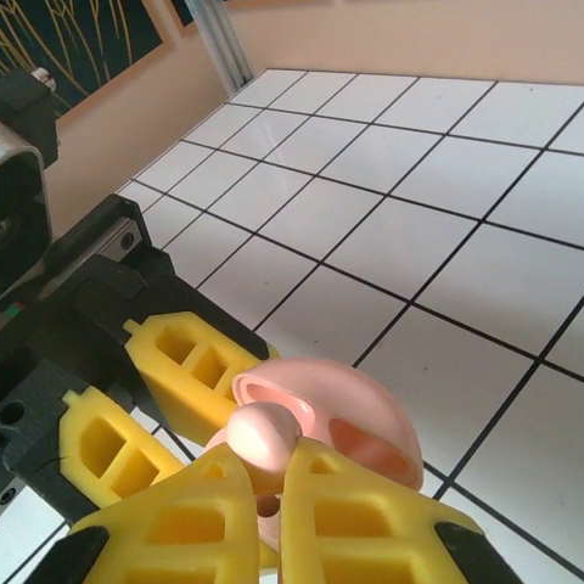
The distance between the camera and the pale pink earbud at pixel (x=263, y=436) comes out to 3 inches.
